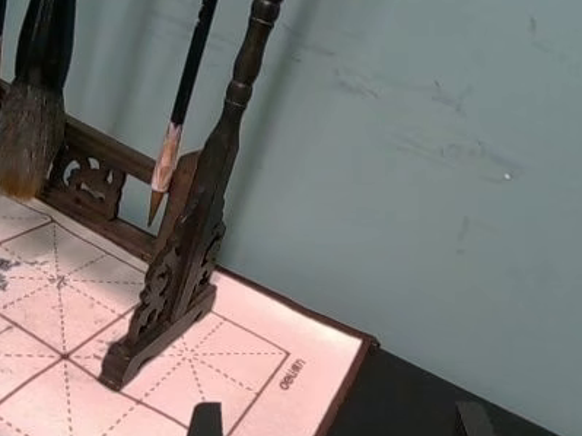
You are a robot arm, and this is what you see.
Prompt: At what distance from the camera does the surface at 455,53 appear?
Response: 36.2 centimeters.

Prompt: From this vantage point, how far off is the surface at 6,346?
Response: 30.6 centimeters.

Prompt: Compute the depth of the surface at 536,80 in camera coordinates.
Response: 35.2 centimeters.

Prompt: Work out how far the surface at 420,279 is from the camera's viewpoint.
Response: 41.1 centimeters.

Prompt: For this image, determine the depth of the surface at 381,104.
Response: 38.5 centimeters.

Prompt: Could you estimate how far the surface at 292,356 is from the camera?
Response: 37.7 centimeters.

